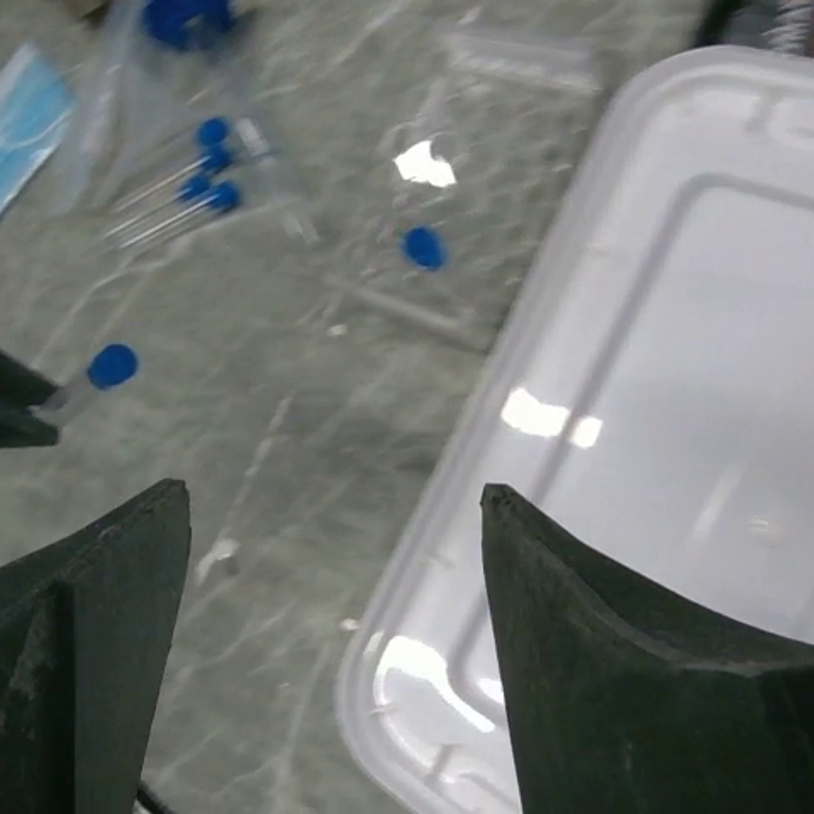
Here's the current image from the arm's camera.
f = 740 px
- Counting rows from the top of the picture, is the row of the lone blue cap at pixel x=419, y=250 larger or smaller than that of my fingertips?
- Smaller.
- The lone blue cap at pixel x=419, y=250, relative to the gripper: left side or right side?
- Right.
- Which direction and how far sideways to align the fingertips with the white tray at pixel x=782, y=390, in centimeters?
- 14.7 centimetres to the right.
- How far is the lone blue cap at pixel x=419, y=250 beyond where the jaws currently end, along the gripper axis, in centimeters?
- Roughly 12.8 centimetres.
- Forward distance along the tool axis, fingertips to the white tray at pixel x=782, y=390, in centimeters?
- Roughly 8.1 centimetres.
